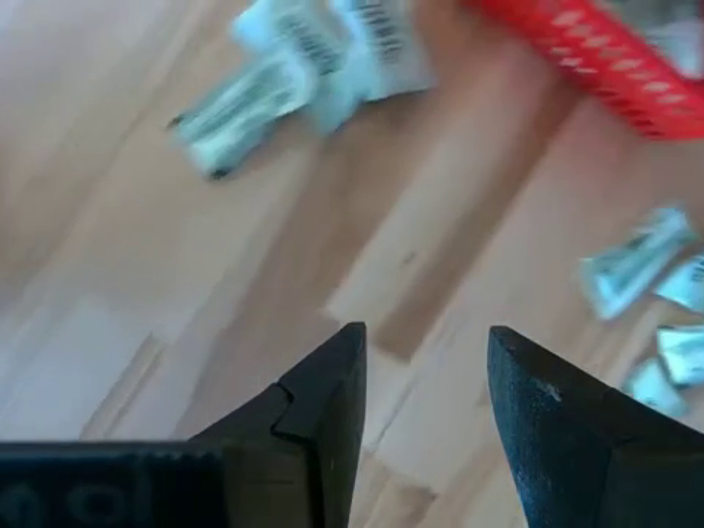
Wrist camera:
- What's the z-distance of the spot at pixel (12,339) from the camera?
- Around 8.2 inches.
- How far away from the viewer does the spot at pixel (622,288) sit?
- Around 8.0 inches.
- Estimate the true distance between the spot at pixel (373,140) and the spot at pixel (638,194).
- Around 4.9 inches.
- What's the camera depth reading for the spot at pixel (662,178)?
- Around 8.2 inches.
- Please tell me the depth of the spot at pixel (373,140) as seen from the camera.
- Around 8.3 inches.
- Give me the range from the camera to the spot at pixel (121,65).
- Around 8.3 inches.
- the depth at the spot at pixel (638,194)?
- Around 8.2 inches.
